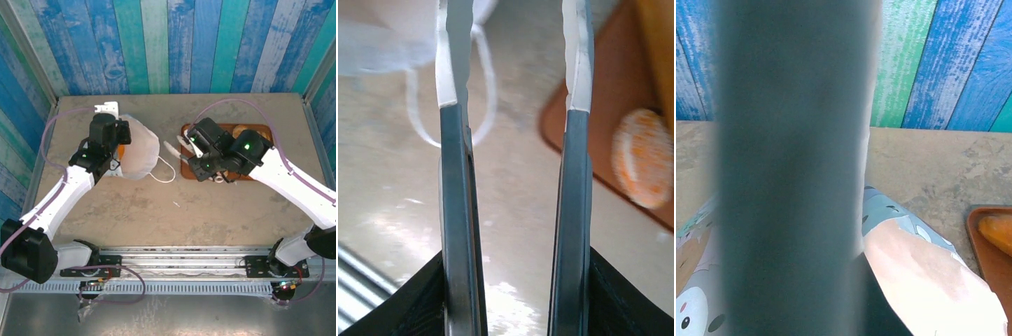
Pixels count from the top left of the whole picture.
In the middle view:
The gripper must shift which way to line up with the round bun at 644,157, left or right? right
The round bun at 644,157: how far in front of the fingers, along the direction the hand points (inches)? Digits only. 7.6
